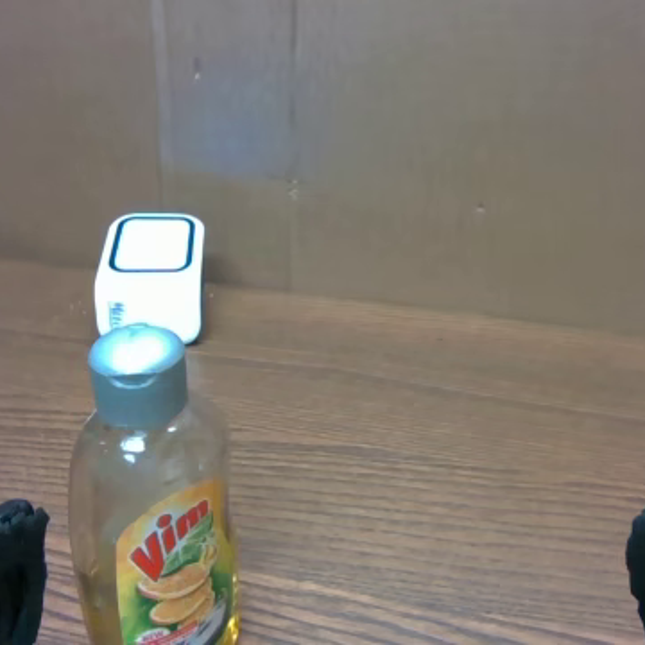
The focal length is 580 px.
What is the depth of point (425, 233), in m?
0.601
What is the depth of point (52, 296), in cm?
60.8
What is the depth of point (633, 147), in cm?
53.2
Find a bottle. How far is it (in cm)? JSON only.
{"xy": [151, 531], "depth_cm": 20.4}
